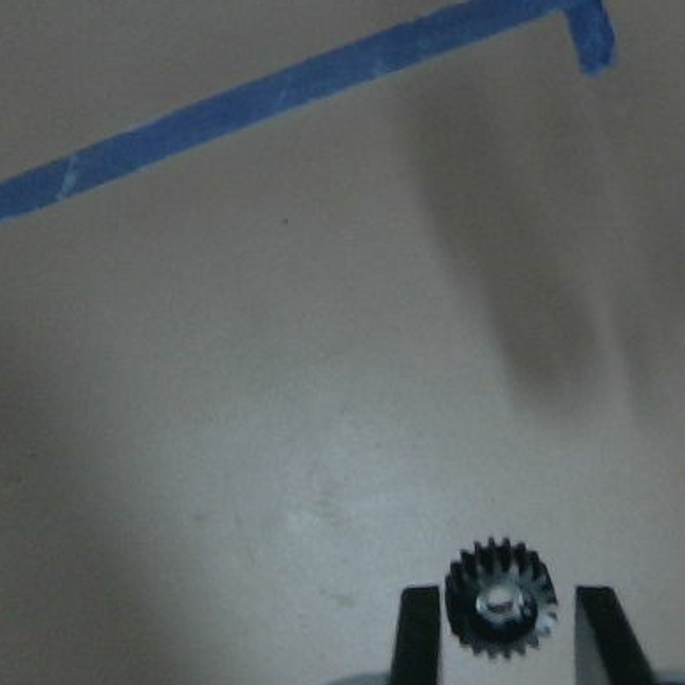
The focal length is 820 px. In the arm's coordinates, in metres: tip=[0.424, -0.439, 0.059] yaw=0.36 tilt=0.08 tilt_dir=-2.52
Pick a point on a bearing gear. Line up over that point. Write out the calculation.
Bearing gear: at (496, 594)
Spot straight below the gripper: (508, 592)
Error right in the picture ~ -0.003 m
Error up in the picture ~ -0.001 m
Picture right, in the arm's axes = (cos(yaw), sin(yaw)) = (cos(0.36), sin(0.36)) = (0.936, 0.352)
Picture up, in the arm's axes = (-sin(yaw), cos(yaw)) = (-0.352, 0.936)
Move = error right * picture right + error up * picture up = -0.003 * (0.936, 0.352) + (-0.001) * (-0.352, 0.936) = (-0.002, -0.002) m
New position = tip + move = (0.424, -0.439) + (-0.002, -0.002) = (0.422, -0.441) m
Distance to move = sqrt((-0.002)**2 + (-0.002)**2) = 0.003 m
Lined up before moving (within 0.02 m)? 0.003 < 0.02, so yes
